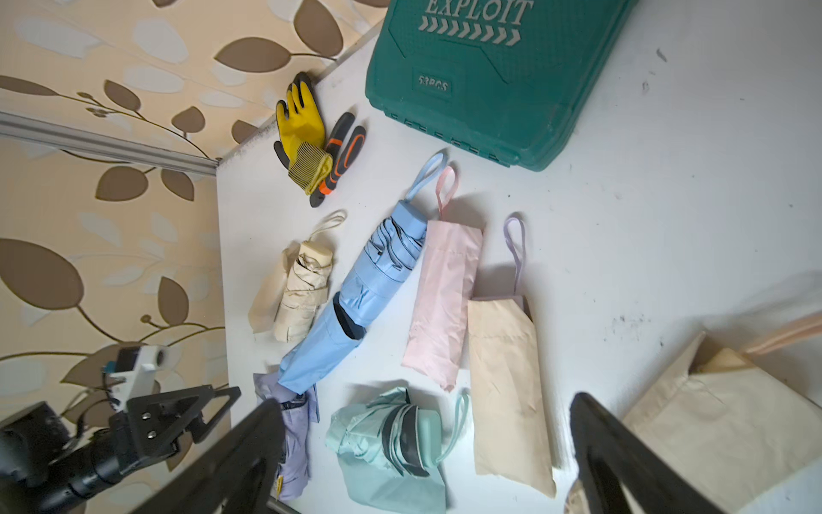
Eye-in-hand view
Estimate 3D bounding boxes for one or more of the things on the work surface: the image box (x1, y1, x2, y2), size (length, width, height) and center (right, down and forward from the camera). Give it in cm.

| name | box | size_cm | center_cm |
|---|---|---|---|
| beige folded umbrella | [467, 216, 556, 498] | [23.2, 6.9, 4.0] | [9.3, 8.6, 28.6] |
| pink folded umbrella | [402, 166, 483, 391] | [21.3, 5.9, 4.3] | [4.4, 2.1, 32.1] |
| blue folded umbrella | [279, 152, 447, 394] | [39.8, 7.4, 5.1] | [-6.9, 5.2, 40.1] |

